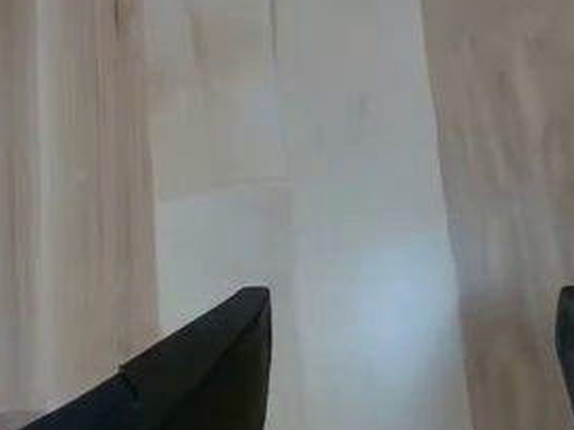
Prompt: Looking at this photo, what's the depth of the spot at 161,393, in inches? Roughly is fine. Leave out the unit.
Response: 3

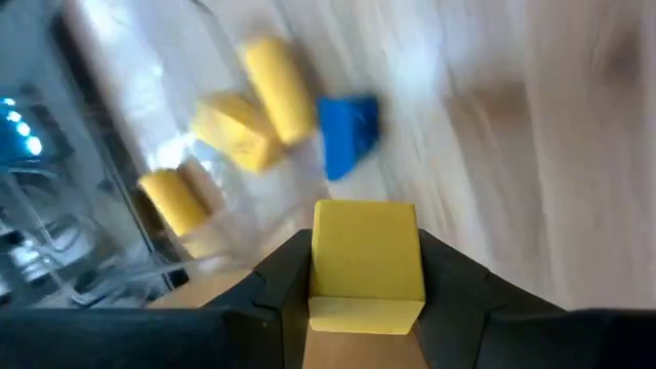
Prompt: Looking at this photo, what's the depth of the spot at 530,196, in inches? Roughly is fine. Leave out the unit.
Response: 7

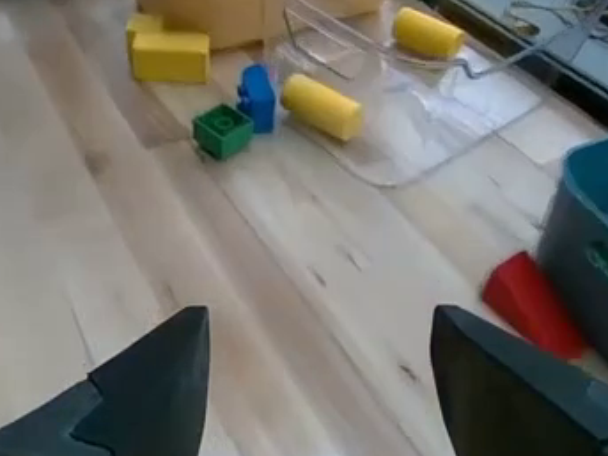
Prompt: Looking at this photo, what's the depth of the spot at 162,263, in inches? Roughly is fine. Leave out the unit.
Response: 14

